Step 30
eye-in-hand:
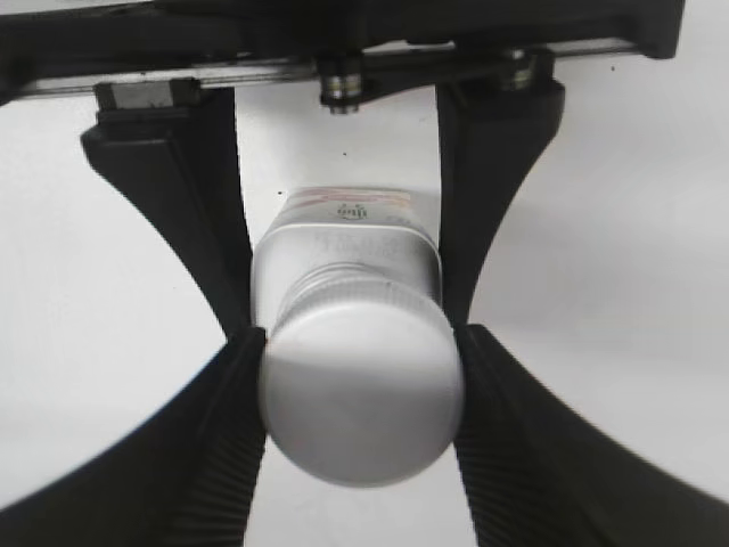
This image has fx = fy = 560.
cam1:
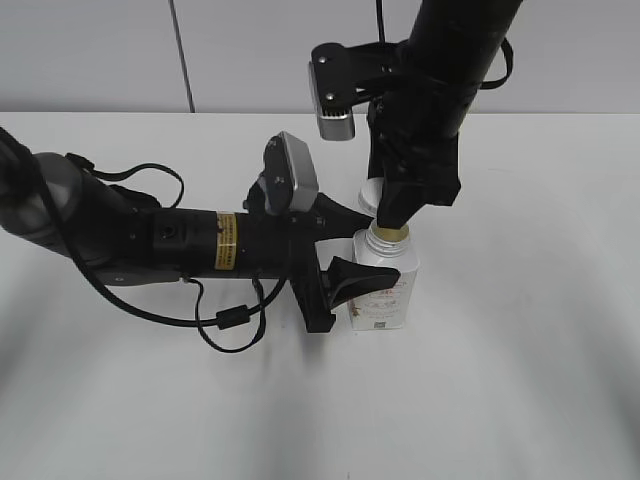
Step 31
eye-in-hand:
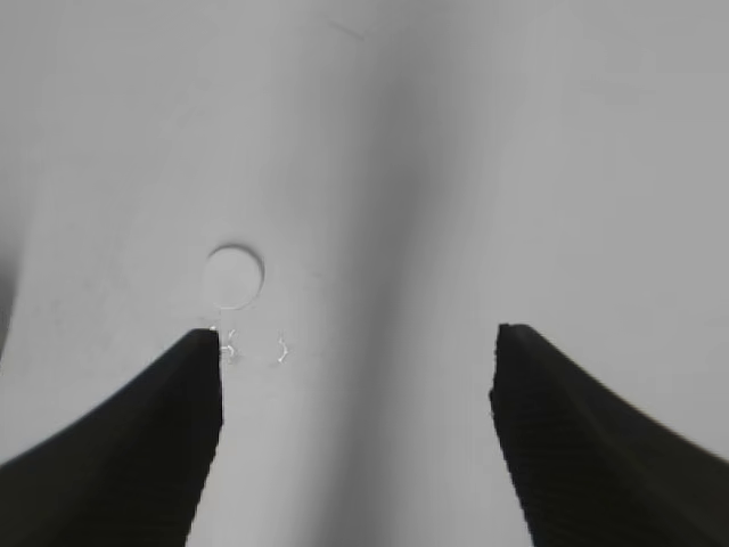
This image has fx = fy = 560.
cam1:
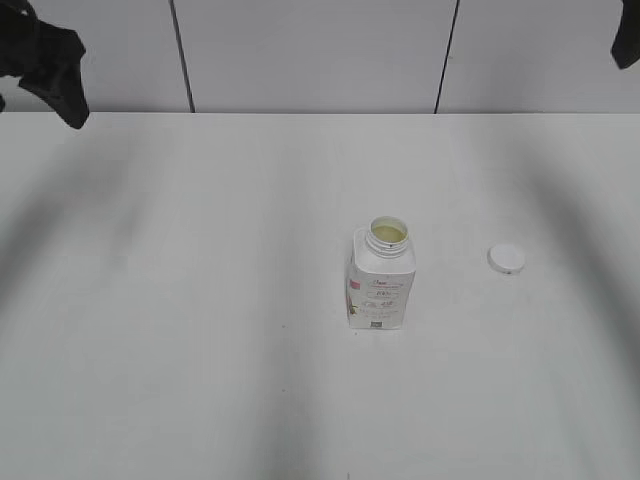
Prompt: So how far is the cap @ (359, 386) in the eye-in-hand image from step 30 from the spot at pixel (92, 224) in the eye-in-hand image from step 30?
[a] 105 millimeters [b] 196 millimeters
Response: b

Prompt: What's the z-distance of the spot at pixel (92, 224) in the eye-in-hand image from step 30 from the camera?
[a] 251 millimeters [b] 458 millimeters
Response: a

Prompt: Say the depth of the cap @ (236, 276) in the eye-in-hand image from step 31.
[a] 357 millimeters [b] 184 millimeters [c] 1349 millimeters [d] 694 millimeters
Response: a

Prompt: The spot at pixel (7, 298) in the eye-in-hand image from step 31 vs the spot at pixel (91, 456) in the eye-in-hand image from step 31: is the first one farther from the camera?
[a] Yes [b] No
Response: a

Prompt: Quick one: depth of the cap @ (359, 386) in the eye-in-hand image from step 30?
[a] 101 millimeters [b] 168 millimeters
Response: a

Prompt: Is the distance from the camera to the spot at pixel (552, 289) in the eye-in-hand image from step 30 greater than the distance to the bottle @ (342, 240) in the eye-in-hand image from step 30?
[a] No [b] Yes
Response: b

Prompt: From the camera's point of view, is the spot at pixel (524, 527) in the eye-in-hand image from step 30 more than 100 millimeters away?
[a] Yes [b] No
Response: b

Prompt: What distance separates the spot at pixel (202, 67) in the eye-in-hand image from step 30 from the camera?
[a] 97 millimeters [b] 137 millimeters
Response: b

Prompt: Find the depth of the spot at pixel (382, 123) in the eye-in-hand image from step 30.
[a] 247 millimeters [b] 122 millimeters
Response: a

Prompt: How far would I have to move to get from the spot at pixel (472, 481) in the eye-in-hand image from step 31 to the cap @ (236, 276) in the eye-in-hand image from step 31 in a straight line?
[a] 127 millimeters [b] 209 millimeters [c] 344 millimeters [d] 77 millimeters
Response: b

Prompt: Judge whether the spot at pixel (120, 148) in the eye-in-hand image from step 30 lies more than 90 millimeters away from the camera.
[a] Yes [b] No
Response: a

